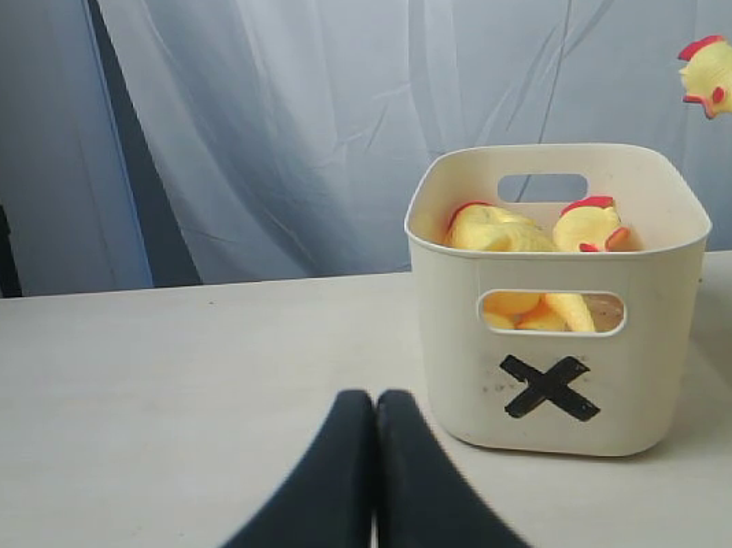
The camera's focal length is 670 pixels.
depth check: the spot at column 546, row 504 vs the spot at column 710, row 196, which is farther
Tell me briefly.
Answer: Looks like the spot at column 710, row 196.
how far the spot at column 176, row 122 from the spot at column 599, row 113
Tell me briefly.
Answer: Roughly 22.7 inches.
Which is nearer in depth, the spot at column 599, row 113 or the spot at column 300, row 269? Answer in a sentence.
Answer: It looks like the spot at column 599, row 113 is nearer.
Please give distance of the spot at column 288, row 86 from the spot at column 710, row 196. Answer in a sentence.
Answer: That's roughly 22.5 inches.
Distance of the spot at column 176, row 122 from camera < 73 inches?
Answer: yes
Please tell me whether the spot at column 521, row 271 or the spot at column 288, row 86 is farther from the camera. Answer in a sentence.
Answer: The spot at column 288, row 86 is more distant.
